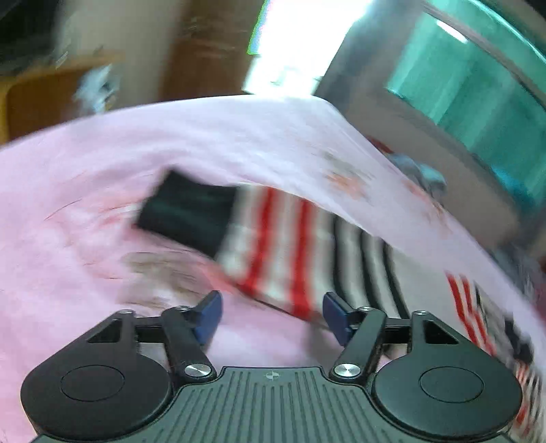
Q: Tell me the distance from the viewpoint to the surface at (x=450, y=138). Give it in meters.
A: 1.421 meters
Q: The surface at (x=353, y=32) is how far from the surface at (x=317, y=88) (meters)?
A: 0.543 meters
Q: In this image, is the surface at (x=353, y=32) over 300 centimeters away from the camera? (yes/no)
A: no
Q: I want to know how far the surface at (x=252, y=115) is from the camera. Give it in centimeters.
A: 35.2 centimeters
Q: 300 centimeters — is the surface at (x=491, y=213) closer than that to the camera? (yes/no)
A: yes
